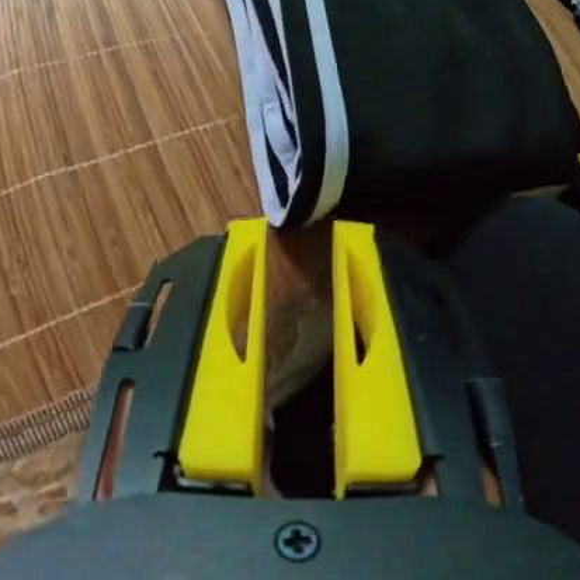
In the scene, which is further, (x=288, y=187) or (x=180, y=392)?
(x=288, y=187)

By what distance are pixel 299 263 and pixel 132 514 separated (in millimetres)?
172

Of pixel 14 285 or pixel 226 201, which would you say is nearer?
pixel 14 285

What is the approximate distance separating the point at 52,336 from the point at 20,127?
0.113 m

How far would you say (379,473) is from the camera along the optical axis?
6.6 centimetres

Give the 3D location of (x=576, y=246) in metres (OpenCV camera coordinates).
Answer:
(0.170, -0.020, 0.198)

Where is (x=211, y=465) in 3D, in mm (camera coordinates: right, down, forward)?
(-14, 31, 66)

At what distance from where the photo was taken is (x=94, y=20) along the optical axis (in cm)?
19.7

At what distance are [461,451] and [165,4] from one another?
11.53 inches

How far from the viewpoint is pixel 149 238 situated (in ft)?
0.628

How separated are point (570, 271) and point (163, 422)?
0.222 m

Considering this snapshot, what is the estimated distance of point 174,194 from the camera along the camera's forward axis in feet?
0.656

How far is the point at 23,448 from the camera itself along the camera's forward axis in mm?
151

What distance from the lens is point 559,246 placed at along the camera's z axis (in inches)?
7.86

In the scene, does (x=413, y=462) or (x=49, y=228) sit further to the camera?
(x=49, y=228)

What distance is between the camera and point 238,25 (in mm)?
226

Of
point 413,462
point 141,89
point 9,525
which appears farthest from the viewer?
point 141,89

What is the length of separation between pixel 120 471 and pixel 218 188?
0.170m

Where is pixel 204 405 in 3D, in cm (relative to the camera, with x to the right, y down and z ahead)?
(-1.6, 2.3, 7.5)

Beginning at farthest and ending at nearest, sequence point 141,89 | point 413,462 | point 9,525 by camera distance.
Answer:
point 141,89 > point 9,525 > point 413,462

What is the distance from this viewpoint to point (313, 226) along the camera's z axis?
0.728ft

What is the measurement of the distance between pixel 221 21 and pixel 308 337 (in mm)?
217

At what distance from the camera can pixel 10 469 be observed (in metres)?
0.157
